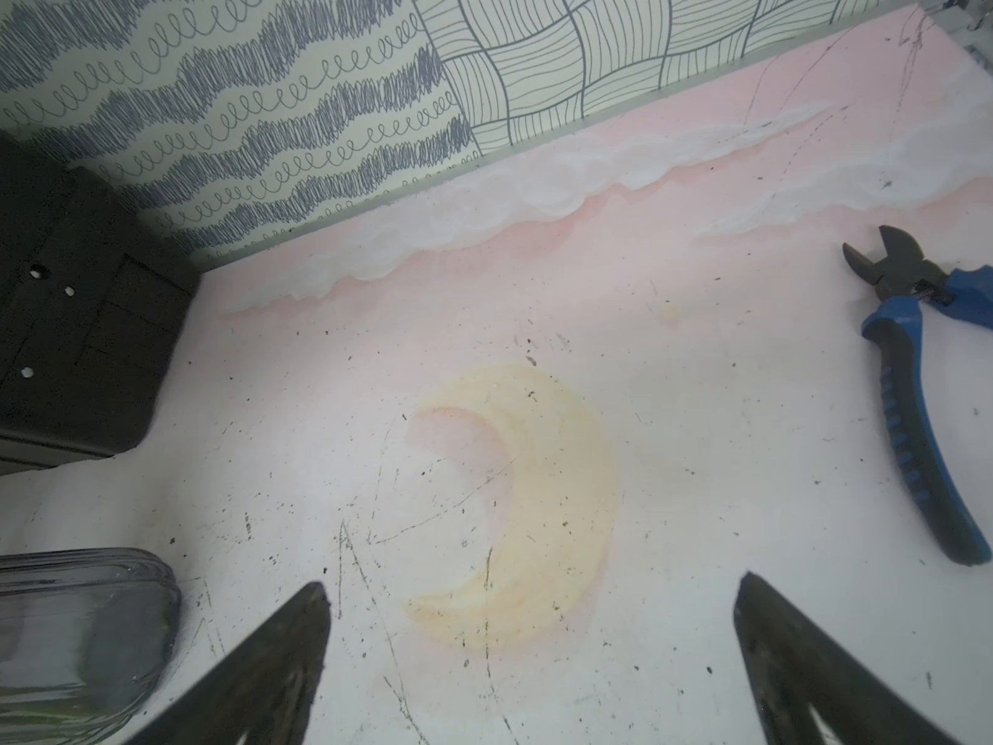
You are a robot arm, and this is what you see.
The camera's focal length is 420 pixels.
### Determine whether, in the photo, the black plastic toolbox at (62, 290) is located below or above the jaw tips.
above

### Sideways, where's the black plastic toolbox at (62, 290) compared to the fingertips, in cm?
34.7 centimetres left

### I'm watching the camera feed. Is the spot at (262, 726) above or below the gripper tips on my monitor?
below

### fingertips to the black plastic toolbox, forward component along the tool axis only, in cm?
23.3 centimetres

